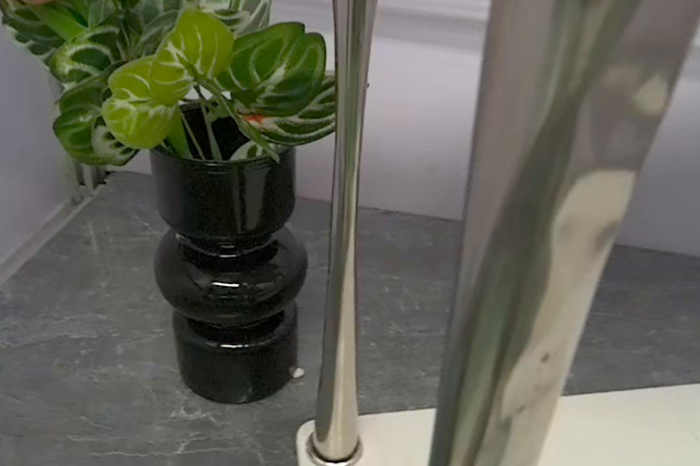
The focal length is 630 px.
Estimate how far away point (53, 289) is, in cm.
54.6
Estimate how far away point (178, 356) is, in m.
0.459
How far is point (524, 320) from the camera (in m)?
0.089
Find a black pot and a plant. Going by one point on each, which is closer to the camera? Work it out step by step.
Black pot: pixel (226, 256), depth: about 39.8 cm
Plant: pixel (145, 92), depth: about 24.8 cm
Comparison: 24.8 < 39.8
Closer to the camera: plant
